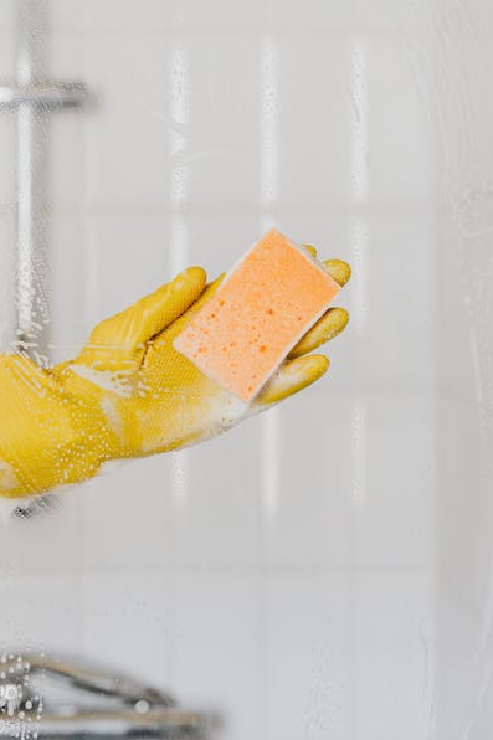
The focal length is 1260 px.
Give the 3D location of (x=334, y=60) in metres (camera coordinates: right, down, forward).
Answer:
(0.06, -0.22, 0.87)

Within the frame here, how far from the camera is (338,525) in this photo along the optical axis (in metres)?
0.91

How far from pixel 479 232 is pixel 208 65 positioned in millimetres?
227

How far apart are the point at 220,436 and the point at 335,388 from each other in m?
0.09

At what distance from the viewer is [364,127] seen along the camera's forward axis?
2.87 ft

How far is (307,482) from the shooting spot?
0.90 metres

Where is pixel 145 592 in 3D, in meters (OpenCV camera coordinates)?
(-0.07, 0.16, 0.90)

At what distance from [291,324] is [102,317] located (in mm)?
131

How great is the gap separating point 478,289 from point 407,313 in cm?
6

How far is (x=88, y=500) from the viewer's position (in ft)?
2.93

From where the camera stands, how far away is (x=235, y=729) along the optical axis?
0.91m

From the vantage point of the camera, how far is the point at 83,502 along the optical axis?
0.90 m

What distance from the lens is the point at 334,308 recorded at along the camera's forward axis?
88 centimetres

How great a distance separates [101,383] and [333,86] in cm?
26

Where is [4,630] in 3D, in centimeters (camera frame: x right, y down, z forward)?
(-17, 18, 91)

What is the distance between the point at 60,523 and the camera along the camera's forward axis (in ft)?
2.94

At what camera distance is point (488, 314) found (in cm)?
90

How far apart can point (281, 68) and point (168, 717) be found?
46 centimetres
